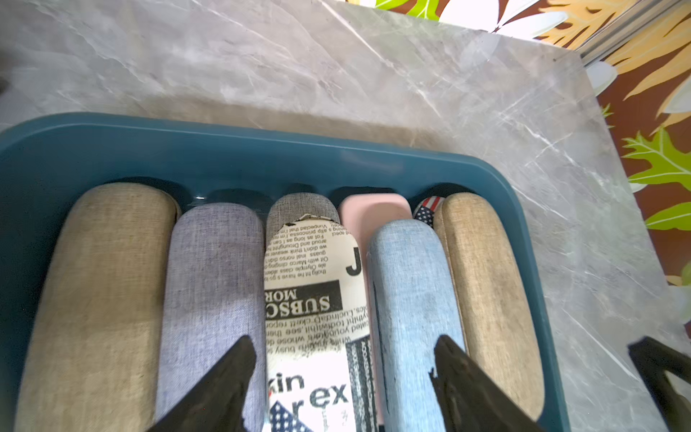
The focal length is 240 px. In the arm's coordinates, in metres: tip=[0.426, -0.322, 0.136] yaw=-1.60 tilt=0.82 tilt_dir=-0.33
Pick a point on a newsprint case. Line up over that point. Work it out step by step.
Newsprint case: at (314, 299)
Where the gripper would land: (321, 334)
Offset right in the image ≈ -0.004 m
Offset up in the image ≈ 0.017 m
Image right, in the arm's axes = (cos(yaw), sin(yaw)) = (cos(-1.60), sin(-1.60)) = (-0.029, -1.000)
Image up, in the arm's axes = (-sin(yaw), cos(yaw)) = (1.000, -0.029)
Move = offset right × image right + offset up × image up = -0.004 × (-0.029, -1.000) + 0.017 × (1.000, -0.029) = (0.017, 0.004) m
Target = tip + move = (0.426, -0.322) + (0.017, 0.004) = (0.443, -0.318) m
Length of the move = √(0.017² + 0.004²) = 0.017 m
Lined up before the move (within 0.02 m)? 0.017 < 0.02, so yes
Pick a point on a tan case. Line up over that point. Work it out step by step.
Tan case: at (490, 292)
Where the gripper would land: (321, 334)
Offset right in the image ≈ 0.125 m
Offset up in the image ≈ 0.020 m
Image right, in the arm's axes = (cos(yaw), sin(yaw)) = (cos(-1.60), sin(-1.60)) = (-0.029, -1.000)
Image up, in the arm's axes = (-sin(yaw), cos(yaw)) = (1.000, -0.029)
Move = offset right × image right + offset up × image up = 0.125 × (-0.029, -1.000) + 0.020 × (1.000, -0.029) = (0.016, -0.126) m
Target = tip + move = (0.426, -0.322) + (0.016, -0.126) = (0.442, -0.448) m
Length of the move = √(0.016² + (-0.126)²) = 0.127 m
Lined up before the move (within 0.02 m)? 0.127 ≥ 0.02, so no
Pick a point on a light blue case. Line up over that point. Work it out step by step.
Light blue case: at (411, 299)
Where the gripper would land: (321, 334)
Offset right in the image ≈ 0.064 m
Offset up in the image ≈ 0.016 m
Image right, in the arm's axes = (cos(yaw), sin(yaw)) = (cos(-1.60), sin(-1.60)) = (-0.029, -1.000)
Image up, in the arm's axes = (-sin(yaw), cos(yaw)) = (1.000, -0.029)
Move = offset right × image right + offset up × image up = 0.064 × (-0.029, -1.000) + 0.016 × (1.000, -0.029) = (0.014, -0.064) m
Target = tip + move = (0.426, -0.322) + (0.014, -0.064) = (0.440, -0.386) m
Length of the move = √(0.014² + (-0.064)²) = 0.066 m
Lined up before the move (within 0.02 m)? 0.066 ≥ 0.02, so no
